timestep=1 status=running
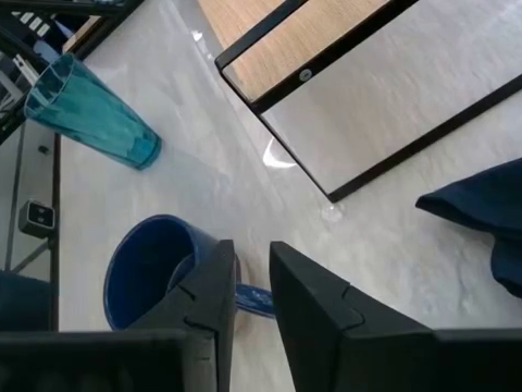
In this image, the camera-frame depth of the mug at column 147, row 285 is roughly 32.5 cm.
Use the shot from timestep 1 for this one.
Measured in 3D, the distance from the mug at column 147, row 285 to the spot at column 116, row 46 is 56.6 cm.
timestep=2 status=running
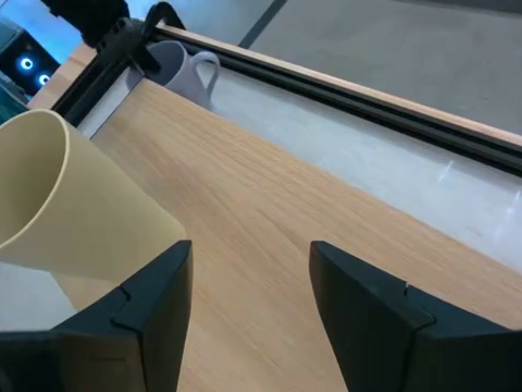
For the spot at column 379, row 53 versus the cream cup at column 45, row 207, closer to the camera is the cream cup at column 45, row 207.
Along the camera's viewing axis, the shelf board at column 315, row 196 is 24.7 cm out.
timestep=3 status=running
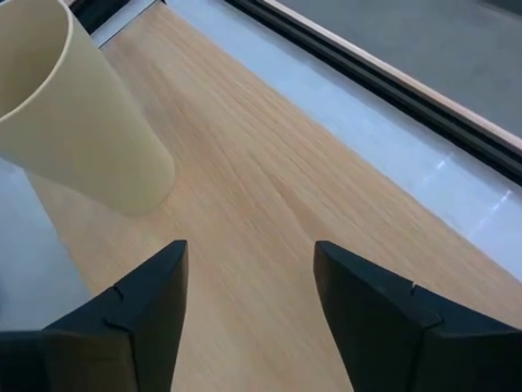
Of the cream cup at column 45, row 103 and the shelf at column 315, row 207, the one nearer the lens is the cream cup.
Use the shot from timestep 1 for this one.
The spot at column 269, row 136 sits 38.7 cm from the camera.
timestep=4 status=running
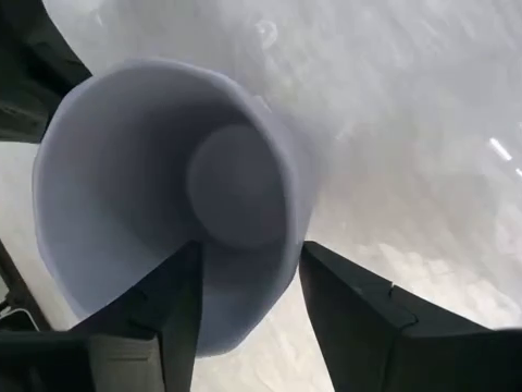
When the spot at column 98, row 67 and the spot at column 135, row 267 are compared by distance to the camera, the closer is the spot at column 135, row 267.
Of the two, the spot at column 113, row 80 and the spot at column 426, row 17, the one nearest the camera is the spot at column 113, row 80.
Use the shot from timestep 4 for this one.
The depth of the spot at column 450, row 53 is 15.1 cm.
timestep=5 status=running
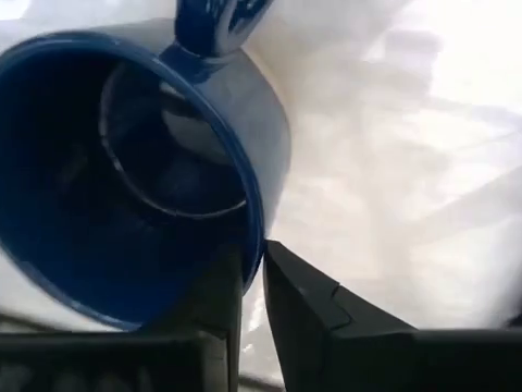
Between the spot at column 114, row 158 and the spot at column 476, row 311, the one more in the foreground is the spot at column 114, row 158.
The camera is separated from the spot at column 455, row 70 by 15.8 cm.
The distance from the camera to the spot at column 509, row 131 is 16.8 cm.
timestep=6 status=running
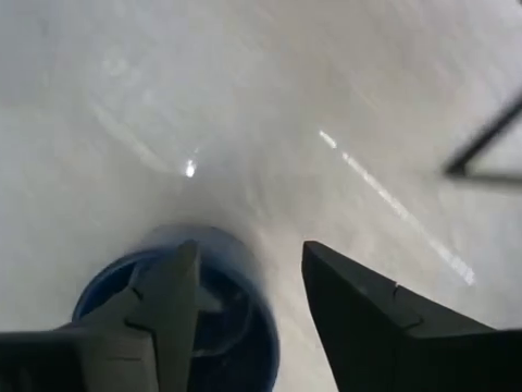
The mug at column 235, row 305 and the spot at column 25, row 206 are 16.1 cm apart.
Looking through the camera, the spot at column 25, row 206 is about 23.1 cm away.
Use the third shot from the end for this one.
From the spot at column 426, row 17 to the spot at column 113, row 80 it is 13.0 cm.
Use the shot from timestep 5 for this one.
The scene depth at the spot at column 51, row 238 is 13.7 cm.
